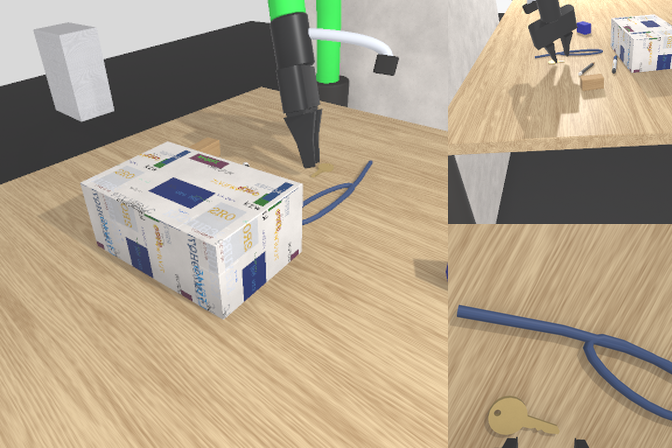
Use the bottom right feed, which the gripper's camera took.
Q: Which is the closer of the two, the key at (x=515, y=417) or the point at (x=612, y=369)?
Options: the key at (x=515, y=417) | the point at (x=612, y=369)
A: the key at (x=515, y=417)
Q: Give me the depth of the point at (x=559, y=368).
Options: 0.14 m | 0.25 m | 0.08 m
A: 0.14 m
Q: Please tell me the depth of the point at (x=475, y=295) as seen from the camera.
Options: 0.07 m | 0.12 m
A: 0.12 m
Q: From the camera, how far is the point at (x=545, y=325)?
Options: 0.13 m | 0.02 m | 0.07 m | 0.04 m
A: 0.13 m
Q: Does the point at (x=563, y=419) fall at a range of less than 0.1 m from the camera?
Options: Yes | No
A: No
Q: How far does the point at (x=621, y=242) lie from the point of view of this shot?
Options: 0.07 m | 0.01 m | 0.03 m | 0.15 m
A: 0.15 m
